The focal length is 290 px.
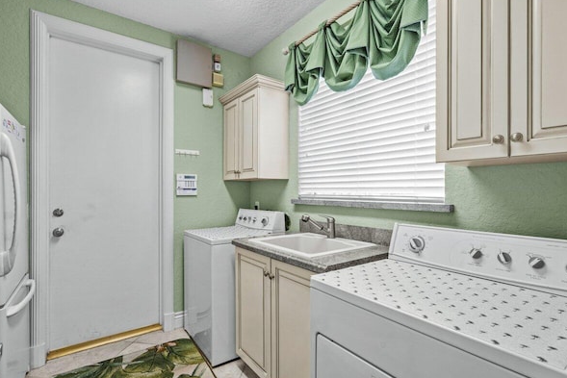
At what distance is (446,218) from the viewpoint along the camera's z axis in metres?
1.49

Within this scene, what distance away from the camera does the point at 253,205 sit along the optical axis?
2975mm

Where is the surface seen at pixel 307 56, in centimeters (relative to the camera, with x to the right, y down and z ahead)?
(18, -99, 222)

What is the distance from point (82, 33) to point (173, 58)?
672 mm

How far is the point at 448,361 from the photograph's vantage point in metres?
0.75

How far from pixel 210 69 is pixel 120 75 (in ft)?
2.47

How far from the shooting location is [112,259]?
2.36 meters

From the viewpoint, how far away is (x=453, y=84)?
45.6 inches

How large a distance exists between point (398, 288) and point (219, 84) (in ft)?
7.94

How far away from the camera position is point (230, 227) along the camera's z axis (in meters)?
2.75

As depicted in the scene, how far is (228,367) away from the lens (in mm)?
1996

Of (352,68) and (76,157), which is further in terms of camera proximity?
(76,157)

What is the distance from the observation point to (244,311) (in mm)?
1883

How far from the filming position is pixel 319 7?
2225 millimetres

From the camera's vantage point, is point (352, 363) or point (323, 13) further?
point (323, 13)

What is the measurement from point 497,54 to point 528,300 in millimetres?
833

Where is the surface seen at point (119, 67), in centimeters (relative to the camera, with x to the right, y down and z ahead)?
(-135, -100, 241)

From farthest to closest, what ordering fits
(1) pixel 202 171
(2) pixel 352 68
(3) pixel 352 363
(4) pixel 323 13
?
(1) pixel 202 171 → (4) pixel 323 13 → (2) pixel 352 68 → (3) pixel 352 363

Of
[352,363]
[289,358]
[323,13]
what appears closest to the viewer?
[352,363]

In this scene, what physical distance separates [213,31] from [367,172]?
1.82 metres

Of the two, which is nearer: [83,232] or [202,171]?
[83,232]

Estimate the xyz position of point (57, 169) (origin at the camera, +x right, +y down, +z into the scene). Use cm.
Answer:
(-166, -14, 213)

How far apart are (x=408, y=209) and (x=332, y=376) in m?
0.93
